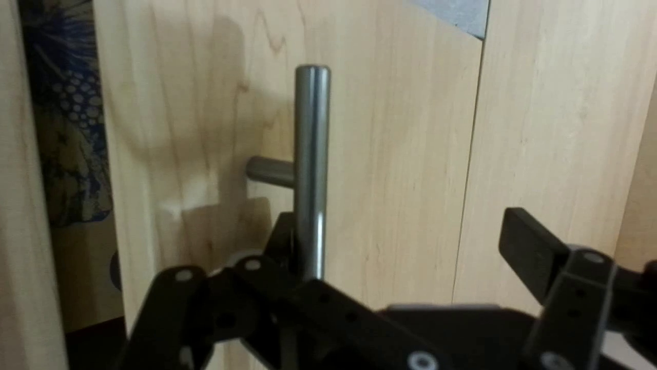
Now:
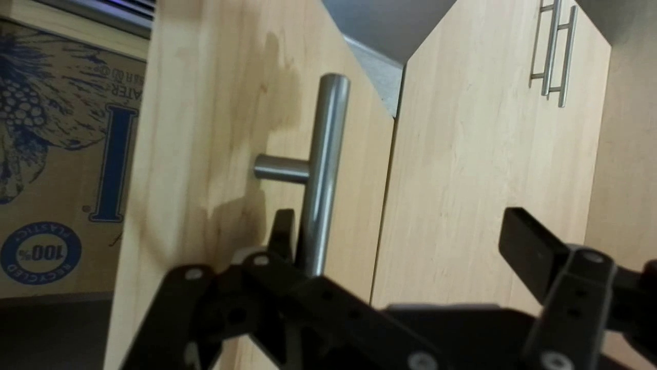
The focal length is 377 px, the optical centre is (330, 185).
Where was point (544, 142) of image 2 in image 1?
[619, 37]
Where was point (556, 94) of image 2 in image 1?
out of view
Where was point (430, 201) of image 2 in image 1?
[511, 129]
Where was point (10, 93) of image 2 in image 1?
[74, 88]
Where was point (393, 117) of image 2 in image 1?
[478, 37]
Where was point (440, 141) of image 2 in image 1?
[523, 57]
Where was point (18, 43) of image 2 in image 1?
[66, 19]
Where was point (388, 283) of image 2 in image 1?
[471, 223]
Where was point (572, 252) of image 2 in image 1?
on the gripper
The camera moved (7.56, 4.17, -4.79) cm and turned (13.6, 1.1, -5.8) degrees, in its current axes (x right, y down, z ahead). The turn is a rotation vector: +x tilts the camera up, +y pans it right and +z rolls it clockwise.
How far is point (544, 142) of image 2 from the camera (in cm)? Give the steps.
Same point in image 1: (619, 37)
Lens distortion: small
Without the rotation = (619, 37) rotated by (-13.6, -1.1, 5.8) degrees = (601, 161)
Shift in x = 601 - 544 = 57 px
Pixels from centre = 601 - 330 = 271 px
Depth = (focal length * move right - pixels from centre * move ahead) / shift = (377 * 7.56 - 271 * (-4.79)) / 57 = (2850.12 - (-1298.09)) / 57 = 4148.21 / 57 = 72.8 cm
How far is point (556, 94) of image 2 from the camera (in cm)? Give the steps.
Same point in image 1: out of view, so can't triangulate
Depth by eye: about 74.2 cm
